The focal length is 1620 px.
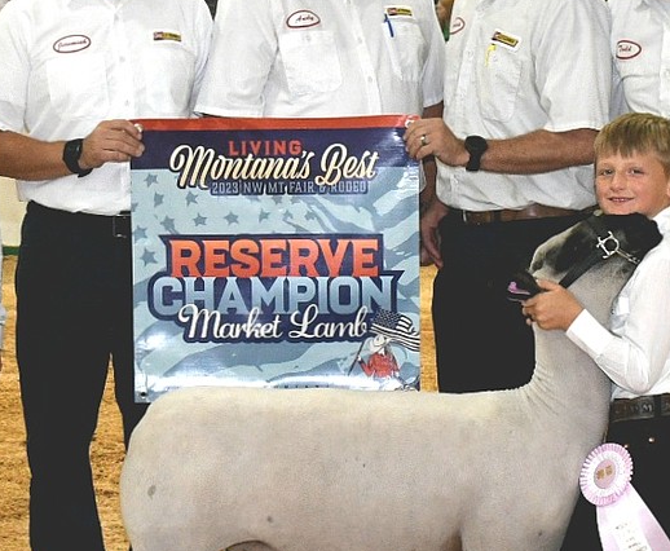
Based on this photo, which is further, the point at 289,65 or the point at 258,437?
the point at 289,65

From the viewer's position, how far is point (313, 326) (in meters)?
3.95

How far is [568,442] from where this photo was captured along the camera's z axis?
3616mm

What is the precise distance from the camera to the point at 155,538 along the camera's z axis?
3580mm

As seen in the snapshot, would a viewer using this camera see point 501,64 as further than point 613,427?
Yes

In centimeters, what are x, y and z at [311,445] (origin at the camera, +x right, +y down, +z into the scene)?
(-5, 38, 358)

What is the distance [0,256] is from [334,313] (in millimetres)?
893

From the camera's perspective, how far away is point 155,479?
357cm

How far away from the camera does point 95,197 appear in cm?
433

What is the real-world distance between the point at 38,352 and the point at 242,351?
0.74 metres

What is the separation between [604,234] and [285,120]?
87 centimetres

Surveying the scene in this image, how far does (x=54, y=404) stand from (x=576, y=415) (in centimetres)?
153

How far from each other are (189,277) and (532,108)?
42.7 inches

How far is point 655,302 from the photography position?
3.50 meters

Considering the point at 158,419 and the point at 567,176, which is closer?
the point at 158,419

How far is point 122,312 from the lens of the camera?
4377 millimetres

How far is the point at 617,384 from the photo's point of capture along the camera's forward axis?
3645 mm

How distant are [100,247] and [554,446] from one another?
1.41 m

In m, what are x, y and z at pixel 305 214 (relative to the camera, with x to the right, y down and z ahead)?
(-0.07, -0.15, 3.96)

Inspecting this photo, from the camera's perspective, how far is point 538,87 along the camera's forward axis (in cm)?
436

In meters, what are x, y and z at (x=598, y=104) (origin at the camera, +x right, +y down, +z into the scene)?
(0.69, -0.45, 4.28)
